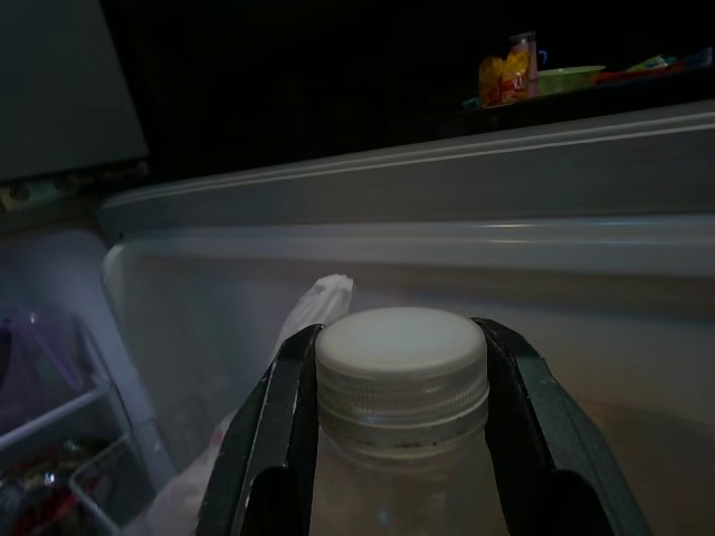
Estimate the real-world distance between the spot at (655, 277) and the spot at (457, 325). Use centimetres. 6.4 centimetres
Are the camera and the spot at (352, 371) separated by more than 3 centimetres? yep
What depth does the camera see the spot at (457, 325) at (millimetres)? 94 millimetres
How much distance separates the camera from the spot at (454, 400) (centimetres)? 8.1 centimetres
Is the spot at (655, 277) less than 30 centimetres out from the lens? yep
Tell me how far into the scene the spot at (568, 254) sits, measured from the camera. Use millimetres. 129 millimetres
